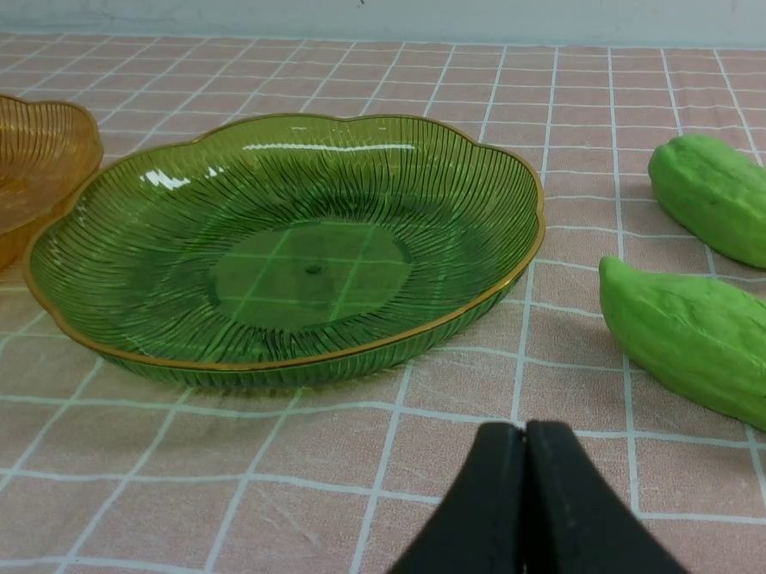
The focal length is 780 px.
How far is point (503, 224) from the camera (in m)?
0.422
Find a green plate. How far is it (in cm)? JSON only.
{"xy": [146, 363], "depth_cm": 31.0}
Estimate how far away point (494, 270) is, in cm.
39.3
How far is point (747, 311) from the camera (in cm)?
32.5
